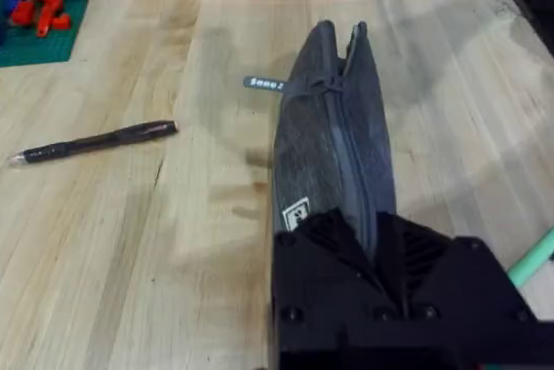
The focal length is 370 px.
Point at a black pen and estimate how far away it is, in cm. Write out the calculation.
Location: (93, 143)
Edges: (9, 159), (176, 126)
Size in pixels = √((176 − 9)² + (159 − 126)²) = 170 px
Real size ≈ 14.5 cm
Depth = focal length × real size / size in pixels = 370 × 14.5 / 170 = 31.6 cm
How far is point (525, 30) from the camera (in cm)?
41.2
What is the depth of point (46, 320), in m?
0.241
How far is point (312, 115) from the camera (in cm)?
21.4
